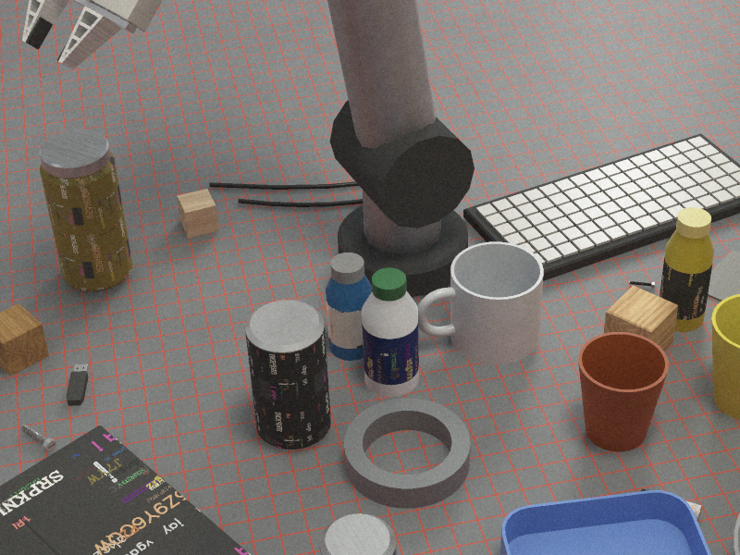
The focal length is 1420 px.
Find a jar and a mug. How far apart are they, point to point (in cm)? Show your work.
Jar: pixel (85, 209), depth ≈ 134.7 cm
Mug: pixel (491, 317), depth ≈ 128.0 cm
Offset across the image ≈ 39.2 cm
Depth offset = 134.7 - 128.0 = 6.7 cm
Distance = sqrt(offset across the image^2 + depth offset^2) = sqrt(39.2^2 + 6.7^2) = 39.8 cm
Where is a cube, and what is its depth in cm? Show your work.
Pixel: (198, 213)
Edges: (193, 192), (203, 234)
Span in pixels = sqrt((203 - 193)^2 + (234 - 192)^2) = 43 px
True span ≈ 4.4 cm
Depth = focal length * true span / span in pixels = 1420 * 4.4 / 43 = 145.3 cm
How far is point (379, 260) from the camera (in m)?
1.385
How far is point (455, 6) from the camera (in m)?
1.852
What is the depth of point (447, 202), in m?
1.350
